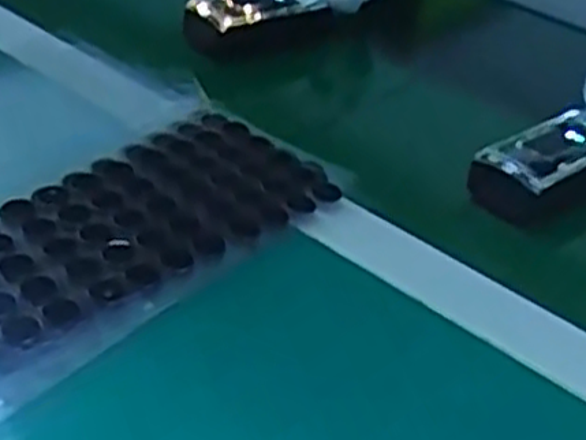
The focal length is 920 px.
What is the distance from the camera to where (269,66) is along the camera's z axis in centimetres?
64.2

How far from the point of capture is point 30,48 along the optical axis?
569 millimetres

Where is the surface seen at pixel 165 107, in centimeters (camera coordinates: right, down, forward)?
(-7.4, -6.6, 53.3)

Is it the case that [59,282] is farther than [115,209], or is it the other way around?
[115,209]

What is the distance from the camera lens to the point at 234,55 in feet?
2.01

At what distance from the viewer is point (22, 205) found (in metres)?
0.44

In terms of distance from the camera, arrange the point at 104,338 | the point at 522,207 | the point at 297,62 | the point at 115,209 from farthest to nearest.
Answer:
1. the point at 297,62
2. the point at 522,207
3. the point at 115,209
4. the point at 104,338

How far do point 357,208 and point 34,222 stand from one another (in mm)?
163

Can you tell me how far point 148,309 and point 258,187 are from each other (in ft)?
0.34

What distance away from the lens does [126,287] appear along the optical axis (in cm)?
40.2

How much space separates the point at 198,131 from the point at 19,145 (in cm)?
9.9

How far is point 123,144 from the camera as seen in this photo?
487 millimetres

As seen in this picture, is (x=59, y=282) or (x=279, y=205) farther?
(x=279, y=205)

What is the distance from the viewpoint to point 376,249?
1.484 ft

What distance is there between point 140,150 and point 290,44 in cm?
20.1

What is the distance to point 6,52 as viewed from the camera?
1.885ft

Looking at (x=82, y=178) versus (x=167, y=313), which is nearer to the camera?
(x=167, y=313)

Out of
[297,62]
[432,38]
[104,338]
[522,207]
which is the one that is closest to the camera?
[104,338]

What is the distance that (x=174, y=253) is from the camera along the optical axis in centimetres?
42.2

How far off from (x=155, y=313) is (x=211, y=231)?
0.193 feet

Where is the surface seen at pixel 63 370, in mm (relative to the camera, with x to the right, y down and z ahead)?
(-91, 60, 363)

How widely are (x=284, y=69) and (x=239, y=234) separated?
0.791 ft

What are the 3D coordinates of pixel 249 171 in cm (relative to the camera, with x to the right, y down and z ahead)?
(-2.3, -2.6, 48.3)
